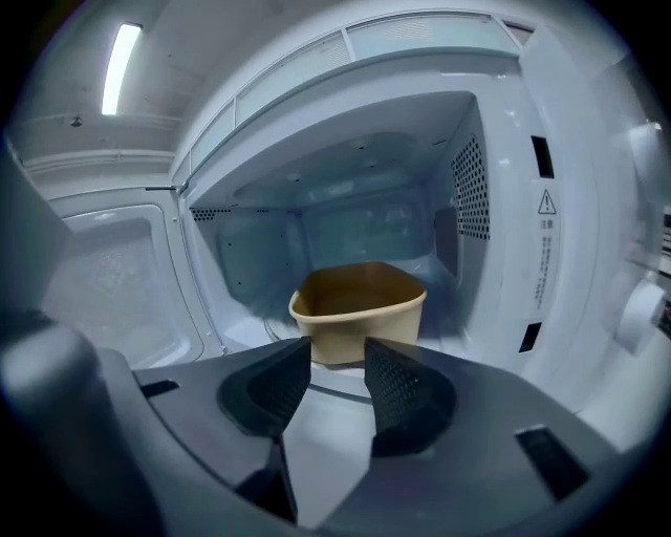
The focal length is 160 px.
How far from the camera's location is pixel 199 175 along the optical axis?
0.465 ft

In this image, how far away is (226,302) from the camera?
0.740 feet

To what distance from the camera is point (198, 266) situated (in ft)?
0.601

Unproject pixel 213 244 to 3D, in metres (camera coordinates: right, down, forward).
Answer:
(-0.189, -0.030, 0.207)

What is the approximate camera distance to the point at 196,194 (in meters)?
0.155

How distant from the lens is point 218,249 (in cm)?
21.7

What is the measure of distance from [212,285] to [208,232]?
81 mm

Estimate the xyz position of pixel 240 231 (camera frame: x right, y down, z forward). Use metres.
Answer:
(-0.177, -0.061, 0.264)

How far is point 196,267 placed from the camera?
0.181m

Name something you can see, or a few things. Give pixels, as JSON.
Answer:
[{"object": "door", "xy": [114, 274]}, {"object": "tan food container", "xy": [358, 313]}, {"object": "white microwave", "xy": [503, 210]}]

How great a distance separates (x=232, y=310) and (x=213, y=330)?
1.79 inches

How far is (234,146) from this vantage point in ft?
0.386

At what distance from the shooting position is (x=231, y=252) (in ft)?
0.794
